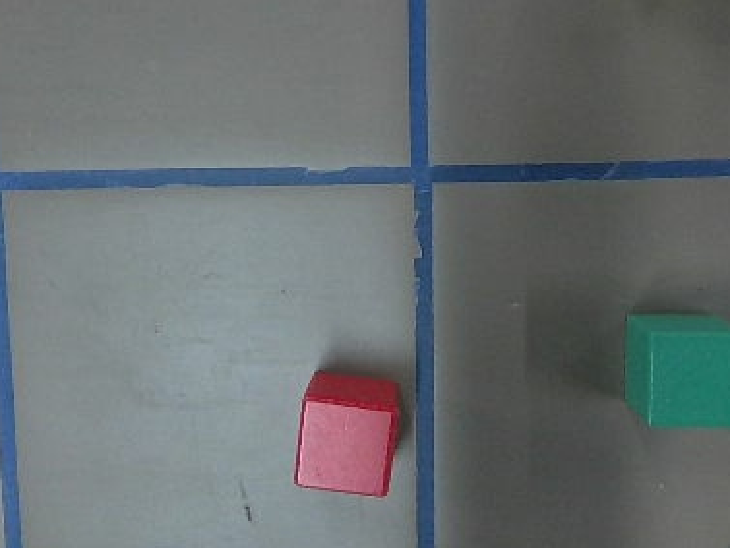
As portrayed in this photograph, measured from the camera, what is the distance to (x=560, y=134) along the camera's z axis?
484 mm

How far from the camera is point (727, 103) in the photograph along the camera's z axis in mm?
478

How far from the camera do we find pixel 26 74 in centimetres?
49.0

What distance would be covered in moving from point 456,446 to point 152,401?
175 millimetres

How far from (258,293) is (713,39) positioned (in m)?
0.282

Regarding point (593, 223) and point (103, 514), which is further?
point (103, 514)

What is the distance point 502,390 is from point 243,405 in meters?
0.147

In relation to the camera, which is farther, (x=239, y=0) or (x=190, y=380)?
(x=190, y=380)

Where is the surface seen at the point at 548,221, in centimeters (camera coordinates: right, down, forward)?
(10.1, -2.9, 49.2)

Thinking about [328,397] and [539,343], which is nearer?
[328,397]

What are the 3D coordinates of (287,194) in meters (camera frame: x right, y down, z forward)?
(-0.043, -0.044, 0.495)

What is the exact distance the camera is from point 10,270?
1.665 ft

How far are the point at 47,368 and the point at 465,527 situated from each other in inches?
10.07

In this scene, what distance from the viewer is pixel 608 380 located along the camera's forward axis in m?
0.504

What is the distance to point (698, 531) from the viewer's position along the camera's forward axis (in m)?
0.515

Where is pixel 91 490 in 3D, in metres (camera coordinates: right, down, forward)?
(-0.158, 0.125, 0.526)

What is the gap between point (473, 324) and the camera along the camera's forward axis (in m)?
0.502

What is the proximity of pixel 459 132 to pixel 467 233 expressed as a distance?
2.18 inches

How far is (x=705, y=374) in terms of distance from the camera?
1.472ft

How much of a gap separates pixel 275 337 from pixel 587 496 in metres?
0.199

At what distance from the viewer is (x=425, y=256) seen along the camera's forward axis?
0.498 m
